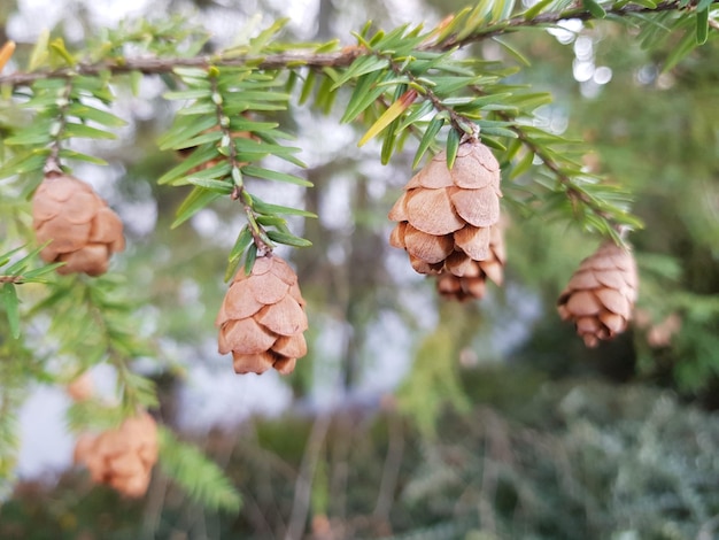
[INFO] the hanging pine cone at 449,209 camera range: 11.2 cm
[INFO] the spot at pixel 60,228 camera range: 13.1 cm
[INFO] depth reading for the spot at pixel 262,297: 11.7 cm
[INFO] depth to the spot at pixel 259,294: 11.7 cm
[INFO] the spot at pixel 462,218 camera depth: 11.2 cm
